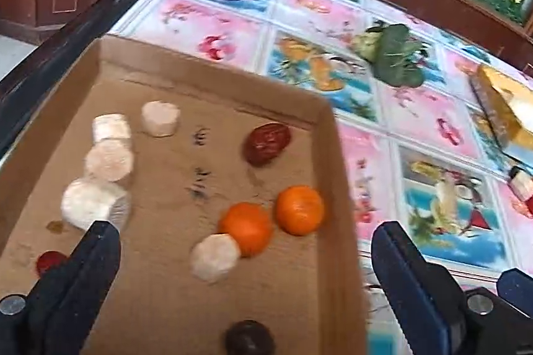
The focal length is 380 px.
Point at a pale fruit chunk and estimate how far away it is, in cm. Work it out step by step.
Location: (215, 256)
Opposite edges: (199, 242), (229, 271)
Span in the image = √((229 - 199)² + (271 - 242)²) = 42 px
Physical span ≈ 2.2 cm
Distance = focal length · physical span / span in the image = 380 · 2.2 / 42 = 19.9 cm
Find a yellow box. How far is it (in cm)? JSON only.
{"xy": [525, 144], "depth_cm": 39.7}
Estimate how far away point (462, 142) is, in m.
0.405
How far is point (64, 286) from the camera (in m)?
0.076
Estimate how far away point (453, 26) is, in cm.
129.2
